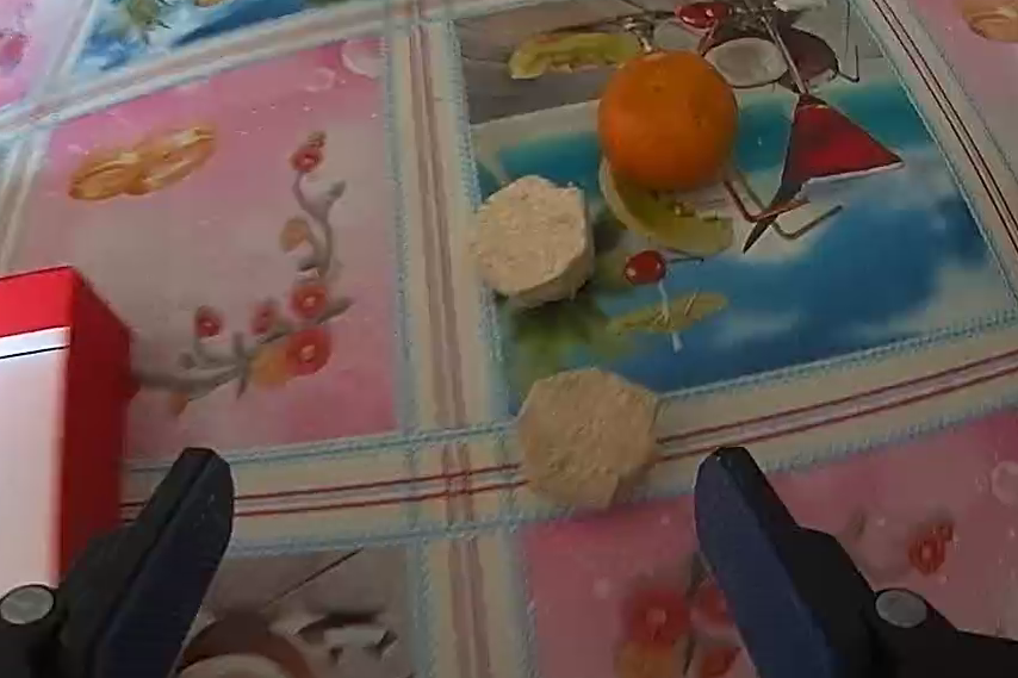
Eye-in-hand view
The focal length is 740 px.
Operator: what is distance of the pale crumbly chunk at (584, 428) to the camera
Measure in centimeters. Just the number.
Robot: 12
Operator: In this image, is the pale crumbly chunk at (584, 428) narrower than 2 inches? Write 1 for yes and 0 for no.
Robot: 1
